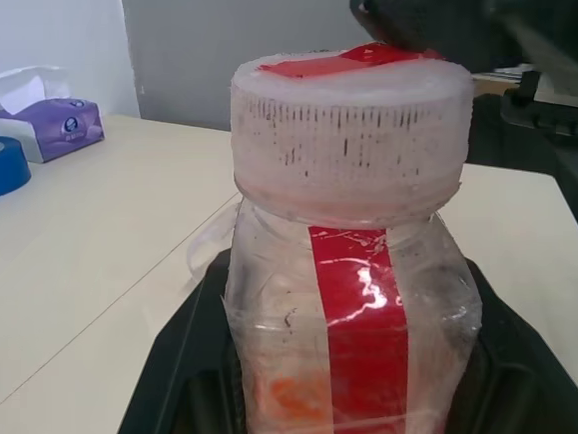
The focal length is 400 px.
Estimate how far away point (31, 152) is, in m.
0.55
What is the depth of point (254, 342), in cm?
6.0
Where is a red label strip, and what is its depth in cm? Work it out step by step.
Location: (365, 318)
Edges: (328, 344), (407, 335)
Span in pixels = sqrt((407 - 328)**2 + (344 - 335)**2) = 80 px
Real span ~ 1.1 cm
Distance from the camera = focal length * real span / span in pixels = 400 * 1.1 / 80 = 5.5 cm
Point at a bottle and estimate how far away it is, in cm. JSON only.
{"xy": [352, 301], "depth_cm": 5.7}
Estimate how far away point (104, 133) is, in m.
0.68
